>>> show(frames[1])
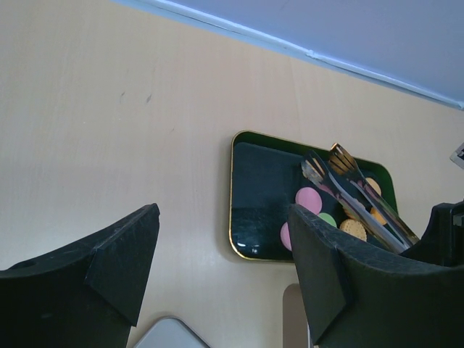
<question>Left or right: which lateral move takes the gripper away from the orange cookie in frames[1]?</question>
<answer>Left.</answer>
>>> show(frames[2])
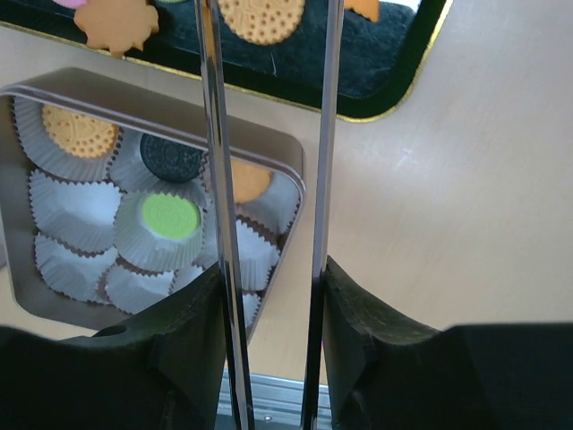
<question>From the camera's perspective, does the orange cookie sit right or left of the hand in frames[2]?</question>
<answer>Left.</answer>
